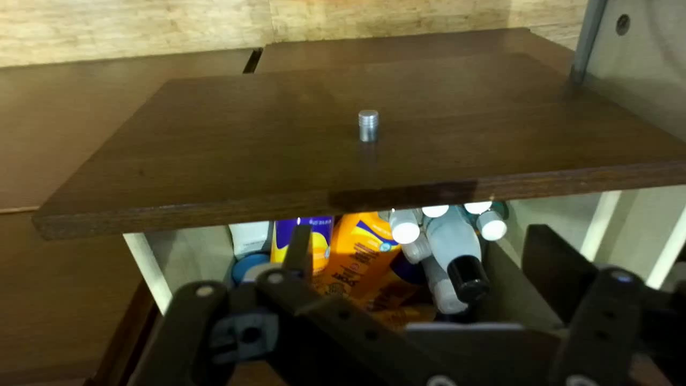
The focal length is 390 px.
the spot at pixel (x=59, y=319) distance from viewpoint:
31.6 centimeters.
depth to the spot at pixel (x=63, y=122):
68.3 centimeters.
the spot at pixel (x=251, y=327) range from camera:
11.3 centimeters.
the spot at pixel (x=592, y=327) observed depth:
8.7 centimeters.
